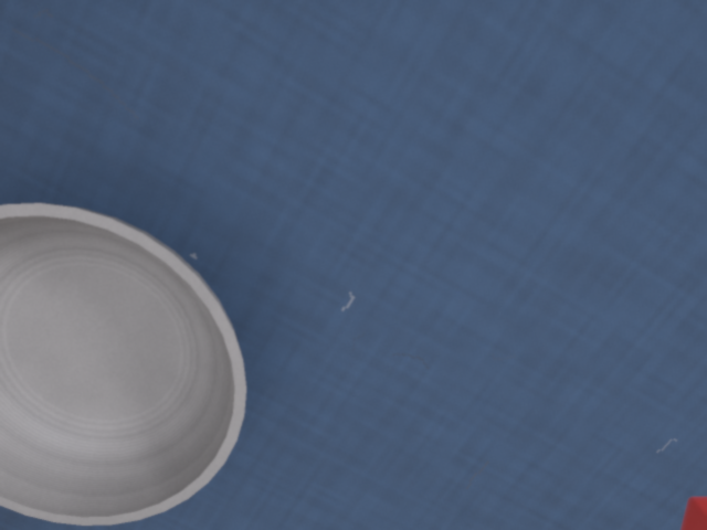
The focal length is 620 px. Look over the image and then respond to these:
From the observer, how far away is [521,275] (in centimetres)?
17.4

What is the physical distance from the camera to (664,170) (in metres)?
0.163

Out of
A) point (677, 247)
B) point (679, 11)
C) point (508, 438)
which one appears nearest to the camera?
point (679, 11)

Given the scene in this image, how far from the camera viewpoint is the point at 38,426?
0.185 meters

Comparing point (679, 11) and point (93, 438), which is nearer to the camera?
point (679, 11)

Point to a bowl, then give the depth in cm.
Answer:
(108, 370), 18.1 cm

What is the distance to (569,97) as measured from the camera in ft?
0.515

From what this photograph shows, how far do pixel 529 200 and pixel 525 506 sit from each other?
103mm

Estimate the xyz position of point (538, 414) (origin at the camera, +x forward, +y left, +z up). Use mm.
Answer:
(190, -57, -46)

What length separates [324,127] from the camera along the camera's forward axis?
160 millimetres

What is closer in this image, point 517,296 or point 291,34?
point 291,34

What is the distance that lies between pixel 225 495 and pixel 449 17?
0.159 metres

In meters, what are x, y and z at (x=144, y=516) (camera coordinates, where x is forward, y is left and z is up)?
(0.175, 0.060, -0.071)

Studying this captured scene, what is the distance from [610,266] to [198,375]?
0.121 metres

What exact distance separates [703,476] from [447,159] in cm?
13.3

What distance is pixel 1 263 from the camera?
166mm

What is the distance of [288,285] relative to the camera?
176 mm

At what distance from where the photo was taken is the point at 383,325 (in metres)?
0.180
